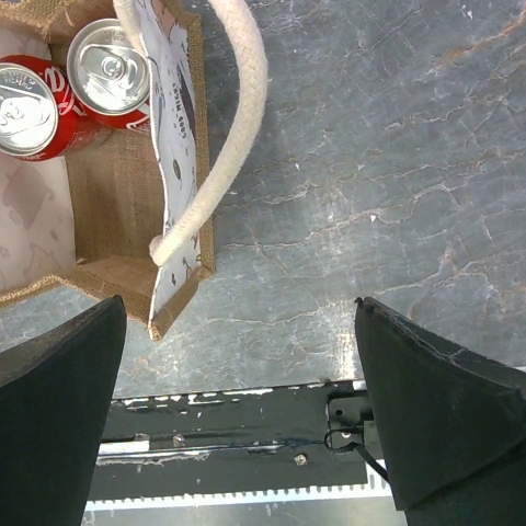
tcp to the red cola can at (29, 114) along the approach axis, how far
Counting only the direction the gripper points, the red cola can at (29, 114) is ahead of the jaw tips by 15.4 cm.

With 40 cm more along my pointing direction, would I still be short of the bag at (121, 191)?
Nope.

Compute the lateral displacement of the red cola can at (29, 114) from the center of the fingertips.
The TCP must translate sideways to align with the red cola can at (29, 114), by 12.9 cm to the left.

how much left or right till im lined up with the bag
Measured left/right from the fingertips, the bag sits 10.7 cm to the left.

